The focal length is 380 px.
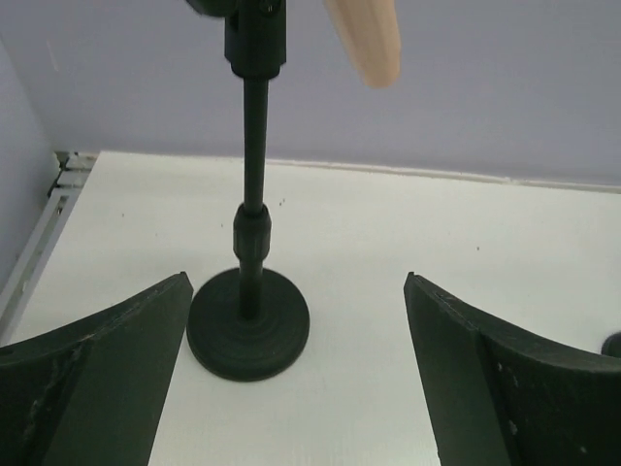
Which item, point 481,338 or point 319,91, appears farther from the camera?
point 319,91

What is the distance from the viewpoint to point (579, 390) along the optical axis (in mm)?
54

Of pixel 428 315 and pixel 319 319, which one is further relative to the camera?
pixel 319 319

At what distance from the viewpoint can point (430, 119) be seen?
0.487 meters

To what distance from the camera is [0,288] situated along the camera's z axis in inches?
14.28

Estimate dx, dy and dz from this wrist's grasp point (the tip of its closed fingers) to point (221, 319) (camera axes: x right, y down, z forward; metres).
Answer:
(-0.072, 0.052, 0.178)

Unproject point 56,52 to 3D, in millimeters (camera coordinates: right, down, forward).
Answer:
(-265, -191, 389)

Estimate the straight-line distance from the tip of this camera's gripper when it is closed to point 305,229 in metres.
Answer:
0.286

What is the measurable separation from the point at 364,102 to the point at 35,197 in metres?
0.398

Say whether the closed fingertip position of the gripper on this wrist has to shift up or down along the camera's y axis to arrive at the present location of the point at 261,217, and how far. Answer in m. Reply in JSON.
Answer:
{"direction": "up", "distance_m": 0.031}

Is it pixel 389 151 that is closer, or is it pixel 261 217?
pixel 261 217

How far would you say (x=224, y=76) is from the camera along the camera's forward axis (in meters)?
0.423

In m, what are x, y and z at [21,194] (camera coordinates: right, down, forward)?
(-0.313, -0.046, 0.403)

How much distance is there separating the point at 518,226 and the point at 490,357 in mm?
473

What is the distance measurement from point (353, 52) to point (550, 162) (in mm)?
481

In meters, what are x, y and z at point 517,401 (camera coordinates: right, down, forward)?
(0.038, 0.030, 0.070)

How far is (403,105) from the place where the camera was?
46.8 cm

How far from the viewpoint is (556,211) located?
20.69 inches

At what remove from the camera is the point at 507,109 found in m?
0.483

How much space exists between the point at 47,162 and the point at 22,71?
0.102 metres

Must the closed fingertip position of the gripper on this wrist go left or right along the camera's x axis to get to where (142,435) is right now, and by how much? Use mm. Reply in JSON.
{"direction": "left", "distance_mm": 43}

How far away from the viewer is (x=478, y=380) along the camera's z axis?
86 mm

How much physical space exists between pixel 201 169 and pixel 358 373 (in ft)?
0.999

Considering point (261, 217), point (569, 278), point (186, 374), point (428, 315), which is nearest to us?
point (428, 315)

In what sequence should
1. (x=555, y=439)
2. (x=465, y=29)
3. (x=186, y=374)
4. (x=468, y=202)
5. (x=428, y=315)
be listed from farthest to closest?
1. (x=468, y=202)
2. (x=465, y=29)
3. (x=186, y=374)
4. (x=428, y=315)
5. (x=555, y=439)

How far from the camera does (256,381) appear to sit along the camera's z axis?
315mm

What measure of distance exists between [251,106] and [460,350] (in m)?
0.139
